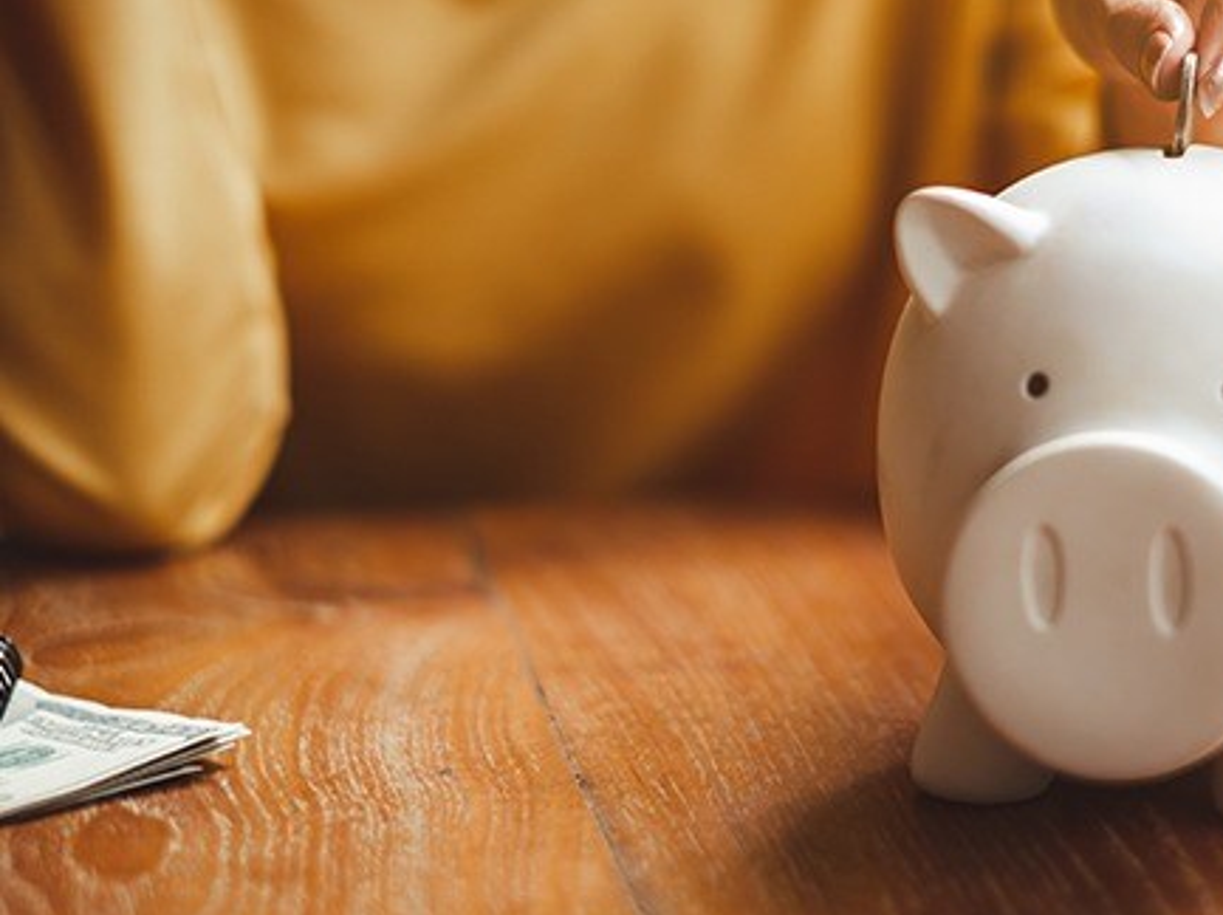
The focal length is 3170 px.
Operator: How long is the silver coin @ x=1184, y=108 in actual size?
Robot: 22 millimetres
Operator: For the log: distance between the piggy bank @ x=1167, y=475 and the silver coin @ x=1184, y=108?
(A) 32 millimetres
(B) 189 millimetres
(C) 57 millimetres
(D) 104 millimetres
Robot: (D) 104 millimetres
